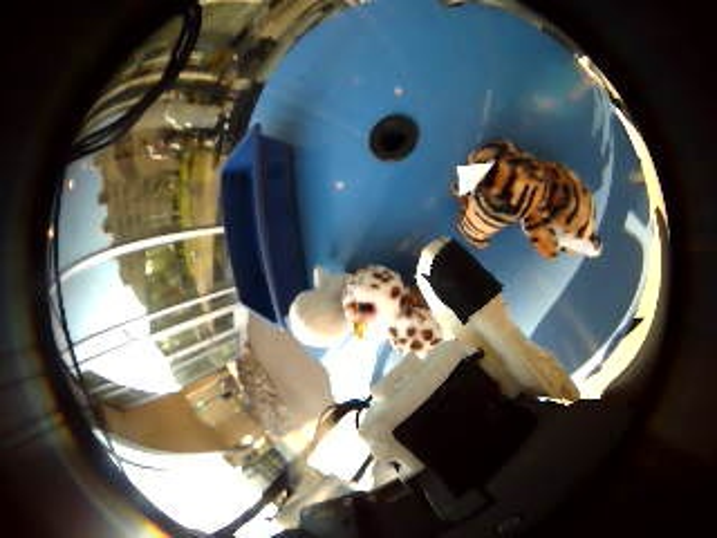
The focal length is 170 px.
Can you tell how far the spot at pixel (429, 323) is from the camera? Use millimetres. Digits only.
159
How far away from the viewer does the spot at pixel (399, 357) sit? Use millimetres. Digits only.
284
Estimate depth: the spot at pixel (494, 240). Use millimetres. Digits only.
166
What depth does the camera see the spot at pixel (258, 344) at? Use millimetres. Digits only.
2831
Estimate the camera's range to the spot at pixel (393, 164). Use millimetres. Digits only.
209
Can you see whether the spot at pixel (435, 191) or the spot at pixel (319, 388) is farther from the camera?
spot at pixel (319, 388)
